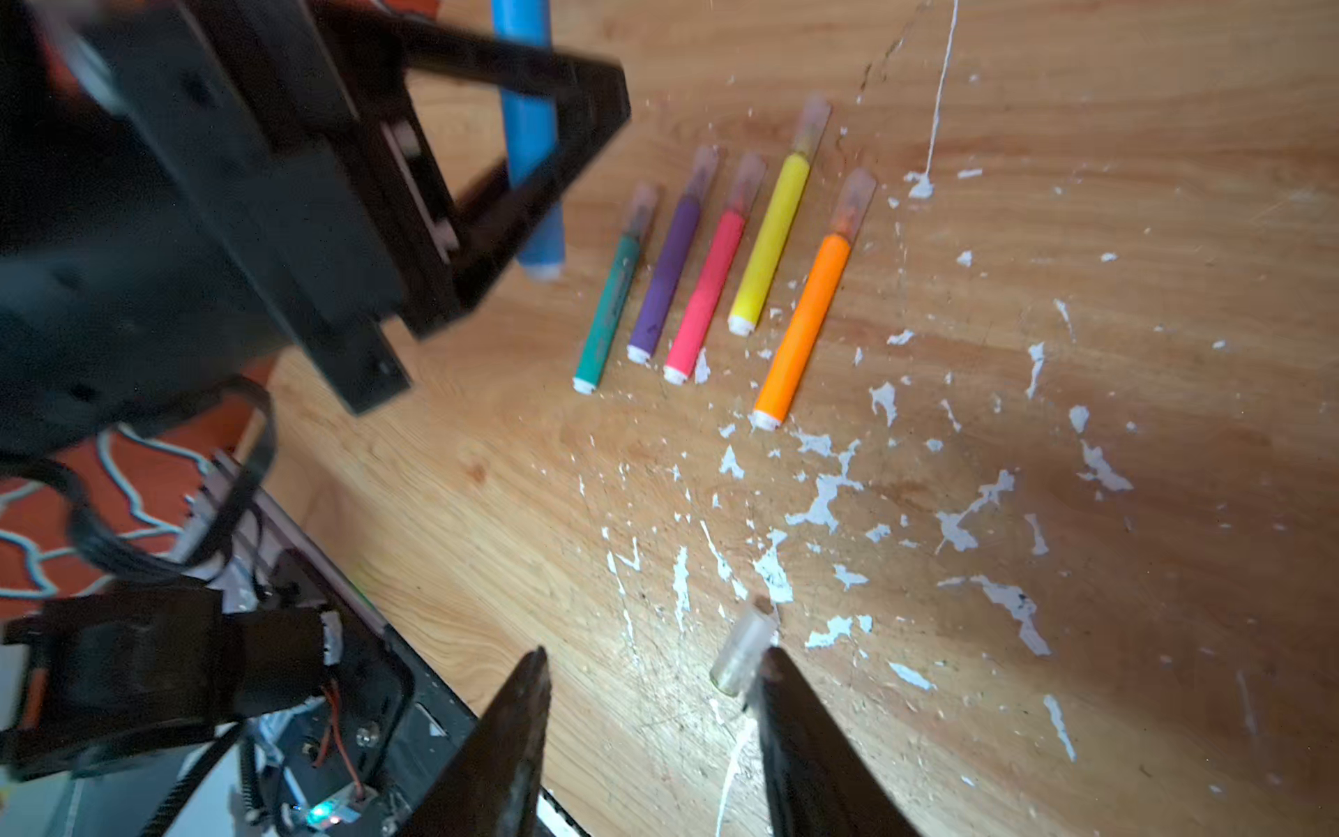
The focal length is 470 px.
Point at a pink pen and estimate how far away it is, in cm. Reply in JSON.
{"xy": [681, 361], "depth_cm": 26.4}
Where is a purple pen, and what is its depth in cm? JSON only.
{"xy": [676, 245], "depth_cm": 28.7}
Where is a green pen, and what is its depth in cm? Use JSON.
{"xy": [648, 193], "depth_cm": 30.9}
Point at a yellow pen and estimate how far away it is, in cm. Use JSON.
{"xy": [755, 283], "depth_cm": 25.6}
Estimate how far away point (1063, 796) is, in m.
0.16
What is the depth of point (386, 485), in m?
0.37
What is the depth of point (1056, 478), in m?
0.18
